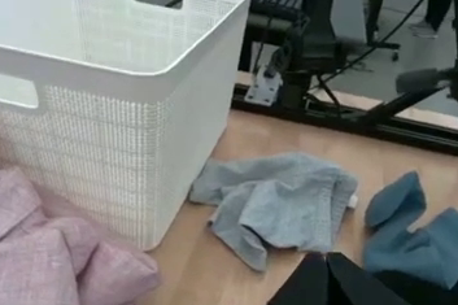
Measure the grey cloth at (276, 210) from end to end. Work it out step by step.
True size ≈ 18.5 cm
Edge pixels: (211, 220), (350, 201)
Size in pixels = √((350 − 211)² + (220 − 201)²) = 140 px
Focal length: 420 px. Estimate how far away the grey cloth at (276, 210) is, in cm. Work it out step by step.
Depth = focal length × true size ÷ size in pixels = 420 × 18.5 ÷ 140 = 55.5 cm
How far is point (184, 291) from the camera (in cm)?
43.1
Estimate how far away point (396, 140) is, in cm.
76.6
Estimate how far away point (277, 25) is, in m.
1.028
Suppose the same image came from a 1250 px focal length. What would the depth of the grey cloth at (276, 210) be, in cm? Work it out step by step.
Depth = focal length × true size ÷ size in pixels = 1250 × 18.5 ÷ 140 = 165.2 cm
